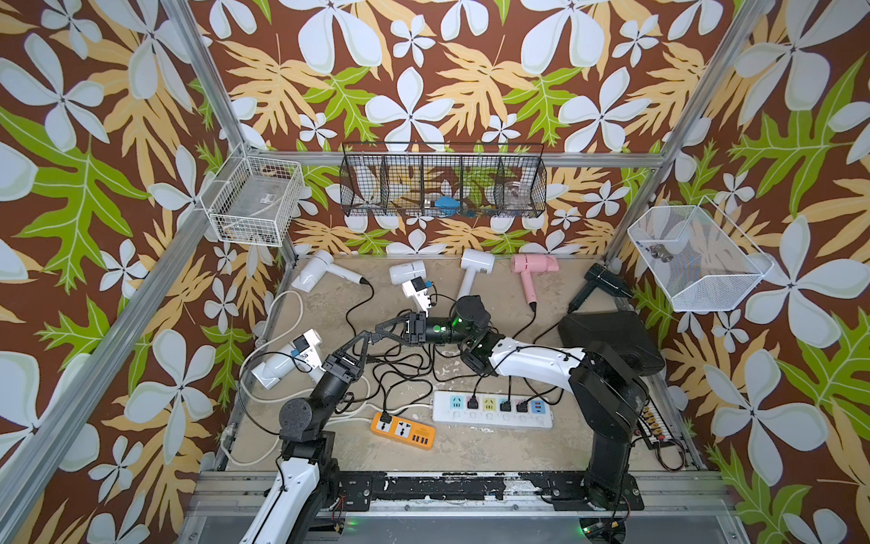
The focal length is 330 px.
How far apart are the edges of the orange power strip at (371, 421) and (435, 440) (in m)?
0.166
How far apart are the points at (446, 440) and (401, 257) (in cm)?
68.1
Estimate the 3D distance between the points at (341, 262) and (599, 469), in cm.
98.4
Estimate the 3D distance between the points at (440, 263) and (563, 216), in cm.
45.3
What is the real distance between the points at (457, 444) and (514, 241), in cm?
72.5
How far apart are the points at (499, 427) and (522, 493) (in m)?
0.149
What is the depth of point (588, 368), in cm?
53.3
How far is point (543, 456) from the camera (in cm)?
81.5
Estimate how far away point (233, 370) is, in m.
0.914
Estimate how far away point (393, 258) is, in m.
1.264
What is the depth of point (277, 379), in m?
0.904
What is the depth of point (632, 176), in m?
1.016
